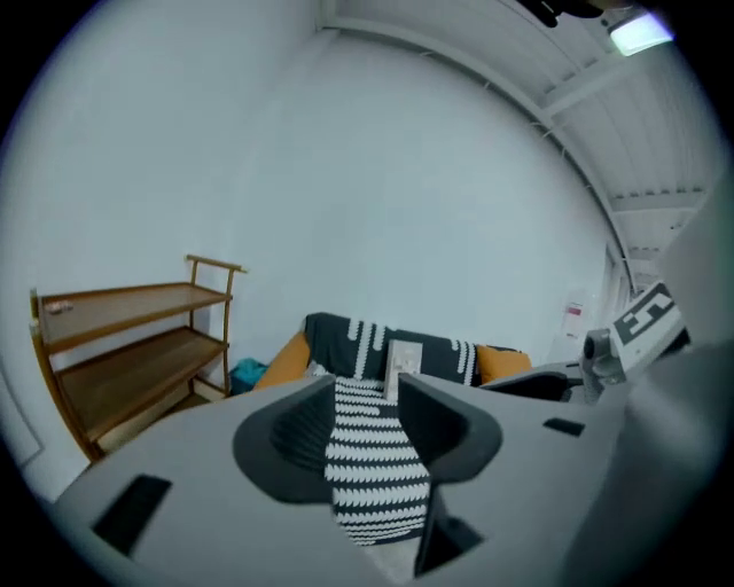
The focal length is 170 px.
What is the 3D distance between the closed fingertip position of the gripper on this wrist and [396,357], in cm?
71.3

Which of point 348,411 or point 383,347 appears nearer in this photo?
point 348,411

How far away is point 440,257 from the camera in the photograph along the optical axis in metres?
0.902

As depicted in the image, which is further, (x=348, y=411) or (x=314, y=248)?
(x=314, y=248)

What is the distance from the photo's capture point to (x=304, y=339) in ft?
2.457

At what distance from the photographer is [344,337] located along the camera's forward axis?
31.72 inches

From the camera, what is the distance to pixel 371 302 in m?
0.880

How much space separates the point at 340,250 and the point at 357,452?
31.83 inches

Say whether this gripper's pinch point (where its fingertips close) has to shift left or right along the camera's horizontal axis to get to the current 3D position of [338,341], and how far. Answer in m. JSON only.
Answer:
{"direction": "left", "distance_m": 0.152}

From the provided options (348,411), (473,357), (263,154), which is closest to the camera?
(348,411)

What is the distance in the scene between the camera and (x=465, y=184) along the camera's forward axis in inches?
33.96

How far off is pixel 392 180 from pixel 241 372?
1245mm

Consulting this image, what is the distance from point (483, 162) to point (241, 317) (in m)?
1.720

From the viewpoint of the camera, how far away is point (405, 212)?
2.781 ft

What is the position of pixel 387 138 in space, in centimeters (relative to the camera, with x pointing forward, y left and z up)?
(76.4, -9.8, 84.8)

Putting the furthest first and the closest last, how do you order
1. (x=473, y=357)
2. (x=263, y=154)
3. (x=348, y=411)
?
1. (x=473, y=357)
2. (x=263, y=154)
3. (x=348, y=411)

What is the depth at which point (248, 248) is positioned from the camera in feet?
2.484

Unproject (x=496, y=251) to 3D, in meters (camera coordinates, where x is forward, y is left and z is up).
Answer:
(0.942, -0.805, 0.257)

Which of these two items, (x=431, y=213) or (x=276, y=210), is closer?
(x=276, y=210)

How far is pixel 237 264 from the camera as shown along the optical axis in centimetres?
75.5

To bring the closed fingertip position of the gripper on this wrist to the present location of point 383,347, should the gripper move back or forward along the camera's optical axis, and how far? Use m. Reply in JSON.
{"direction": "forward", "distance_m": 0.722}

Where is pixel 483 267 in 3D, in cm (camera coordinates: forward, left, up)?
(94.2, -69.7, 14.8)

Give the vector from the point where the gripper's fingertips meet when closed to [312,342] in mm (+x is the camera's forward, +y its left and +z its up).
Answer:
(640, 266, -176)

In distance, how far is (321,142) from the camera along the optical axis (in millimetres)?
727

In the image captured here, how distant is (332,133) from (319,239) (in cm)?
59.8

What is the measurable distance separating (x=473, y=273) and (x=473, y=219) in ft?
1.066

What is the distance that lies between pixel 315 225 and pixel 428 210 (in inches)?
23.48
